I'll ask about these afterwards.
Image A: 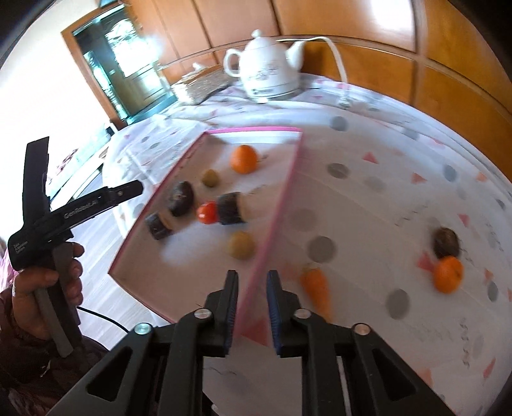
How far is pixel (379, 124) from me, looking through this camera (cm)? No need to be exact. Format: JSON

{"result_cm": 25}

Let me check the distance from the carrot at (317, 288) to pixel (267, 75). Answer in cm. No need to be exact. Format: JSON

{"result_cm": 44}

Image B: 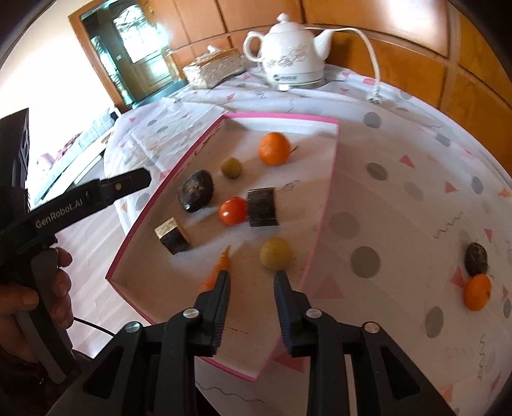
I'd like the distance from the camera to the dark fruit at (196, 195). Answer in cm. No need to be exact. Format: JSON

{"result_cm": 20}

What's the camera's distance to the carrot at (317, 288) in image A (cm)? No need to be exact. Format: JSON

{"result_cm": 17}

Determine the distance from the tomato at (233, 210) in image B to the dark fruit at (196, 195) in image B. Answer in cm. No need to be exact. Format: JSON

{"result_cm": 5}

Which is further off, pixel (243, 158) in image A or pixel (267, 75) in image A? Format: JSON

{"result": "pixel (267, 75) in image A"}

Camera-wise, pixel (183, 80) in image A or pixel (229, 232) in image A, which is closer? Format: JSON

{"result": "pixel (229, 232) in image A"}

